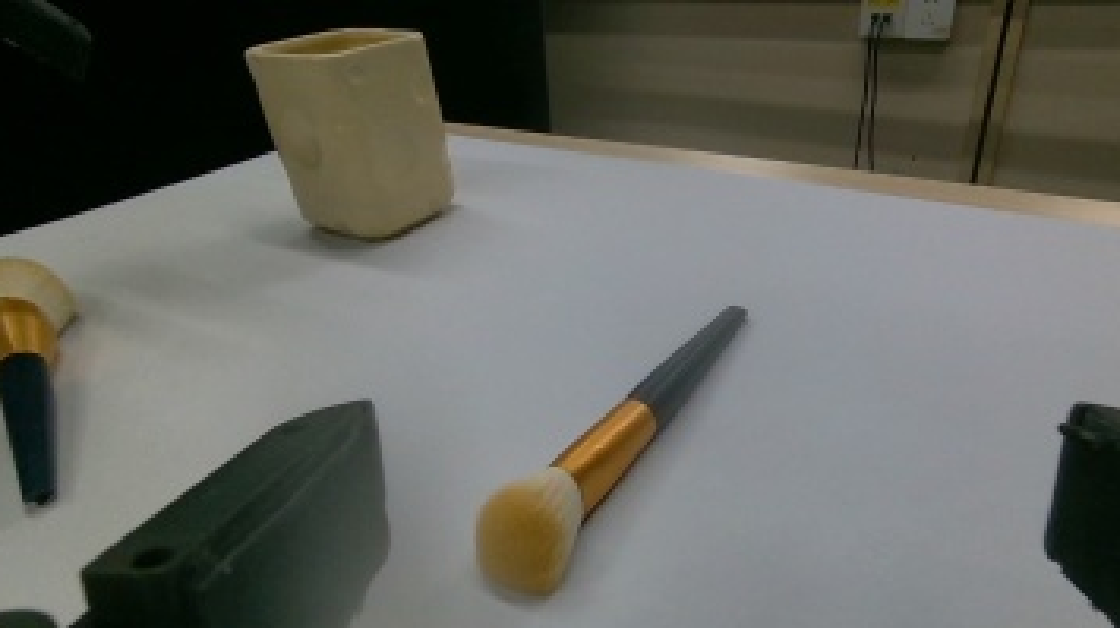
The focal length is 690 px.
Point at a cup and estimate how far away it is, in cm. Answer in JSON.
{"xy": [345, 83], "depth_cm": 37.1}
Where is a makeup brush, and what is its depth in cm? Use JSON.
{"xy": [528, 519], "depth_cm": 19.3}
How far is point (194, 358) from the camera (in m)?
0.321
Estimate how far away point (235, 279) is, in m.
0.391
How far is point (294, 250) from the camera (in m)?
0.422
